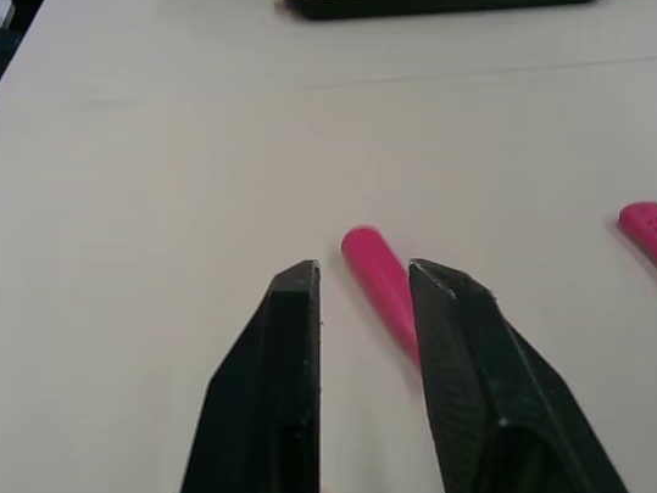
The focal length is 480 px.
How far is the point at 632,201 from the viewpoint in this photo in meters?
0.267

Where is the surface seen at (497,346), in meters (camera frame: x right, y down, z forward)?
(0.023, 0.014, 0.066)

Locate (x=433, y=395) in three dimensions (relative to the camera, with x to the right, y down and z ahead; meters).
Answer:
(0.018, 0.025, 0.082)

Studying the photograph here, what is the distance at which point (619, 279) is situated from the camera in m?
0.237

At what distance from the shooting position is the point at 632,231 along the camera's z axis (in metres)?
0.249

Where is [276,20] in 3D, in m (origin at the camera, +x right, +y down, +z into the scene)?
(-0.045, -0.195, 0.406)

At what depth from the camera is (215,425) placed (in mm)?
61

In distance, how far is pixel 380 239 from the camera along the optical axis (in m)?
0.235

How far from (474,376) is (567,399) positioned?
0.041 ft

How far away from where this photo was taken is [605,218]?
0.260 m

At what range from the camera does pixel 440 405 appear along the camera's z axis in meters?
0.078

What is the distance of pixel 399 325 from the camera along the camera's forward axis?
0.210 meters

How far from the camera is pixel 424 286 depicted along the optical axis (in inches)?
3.48

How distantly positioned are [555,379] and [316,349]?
1.29 inches
